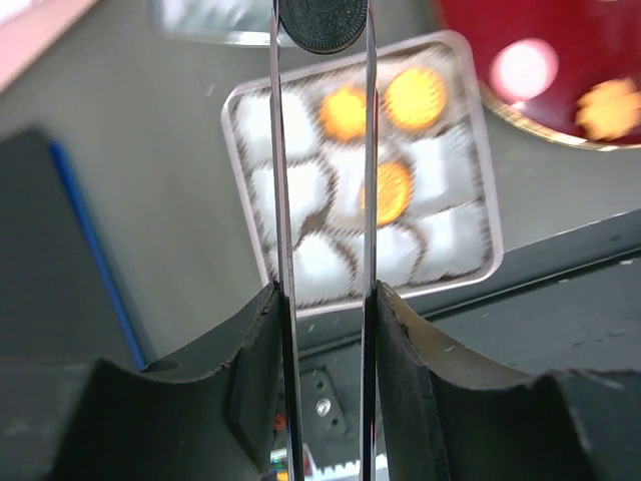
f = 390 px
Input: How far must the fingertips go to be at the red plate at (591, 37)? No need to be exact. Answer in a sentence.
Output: The red plate is 32 cm away.
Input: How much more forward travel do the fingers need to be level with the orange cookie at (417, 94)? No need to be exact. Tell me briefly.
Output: 21 cm more.
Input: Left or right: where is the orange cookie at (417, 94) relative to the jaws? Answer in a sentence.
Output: I'd say right.
